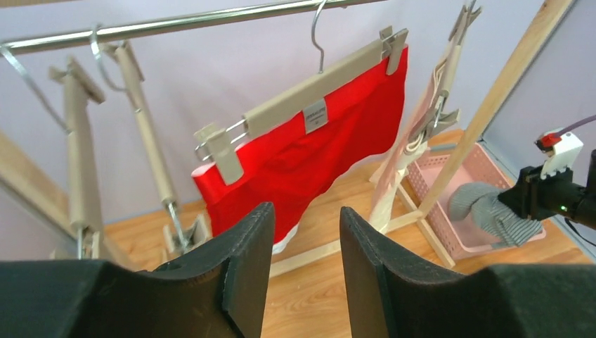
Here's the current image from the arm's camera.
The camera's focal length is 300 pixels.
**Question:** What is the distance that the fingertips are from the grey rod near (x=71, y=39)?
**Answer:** 0.190 meters

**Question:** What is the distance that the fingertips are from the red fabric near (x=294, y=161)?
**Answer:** 0.216 meters

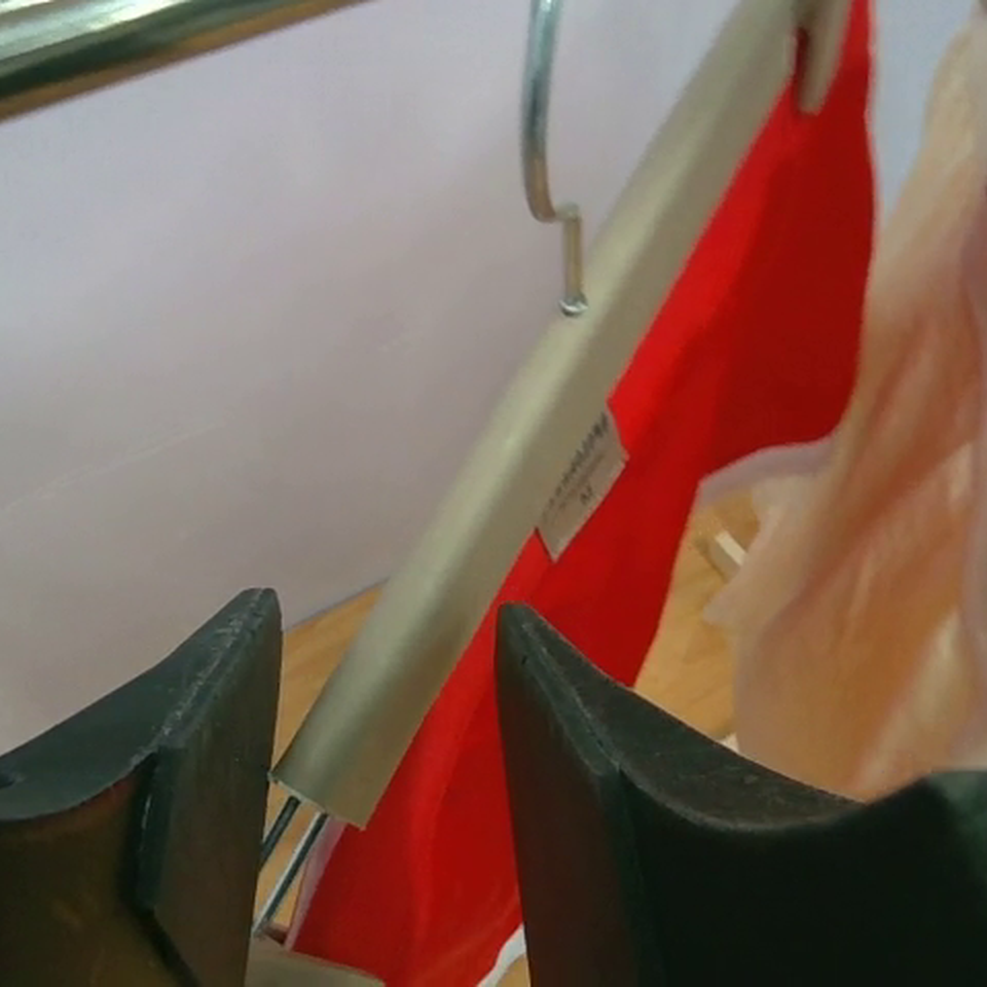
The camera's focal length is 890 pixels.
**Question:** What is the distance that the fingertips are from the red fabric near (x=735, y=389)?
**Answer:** 0.152 meters

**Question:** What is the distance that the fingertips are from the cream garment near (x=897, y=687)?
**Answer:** 0.170 meters

